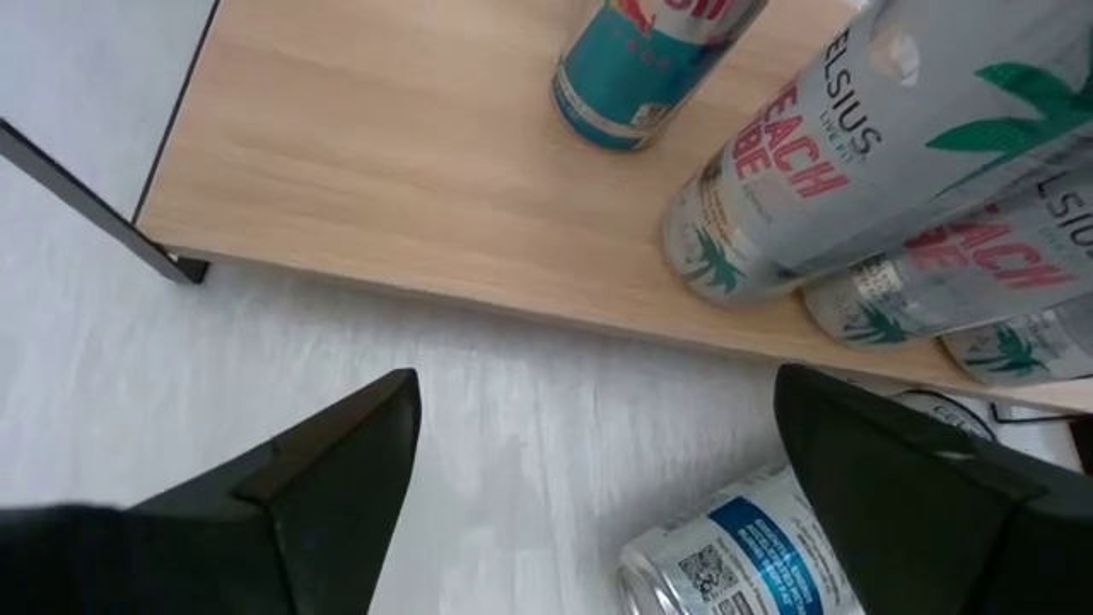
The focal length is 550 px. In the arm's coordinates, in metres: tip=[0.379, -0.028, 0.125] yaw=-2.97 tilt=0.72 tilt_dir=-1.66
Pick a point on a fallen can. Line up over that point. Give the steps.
Fallen can: pixel (769, 547)
Going straight down, the gripper lands at: (499, 452)
Gap right in the picture: about 0.087 m
Gap up in the picture: about -0.034 m
Picture right, in the arm's axes = (cos(yaw), sin(yaw)) = (cos(-2.97), sin(-2.97)) = (-0.985, -0.171)
Picture up, in the arm's axes = (-sin(yaw), cos(yaw)) = (0.171, -0.985)
Move = gap right * picture right + gap up * picture up = 0.087 * (-0.985, -0.171) + (-0.034) * (0.171, -0.985) = (-0.092, 0.019) m
Goal = tip + move = (0.379, -0.028) + (-0.092, 0.019) = (0.287, -0.009) m
Distance to move = sqrt((-0.092)^2 + 0.019^2) = 0.094 m
Already lined up (within 0.02 m)? 0.094 >= 0.02, so no
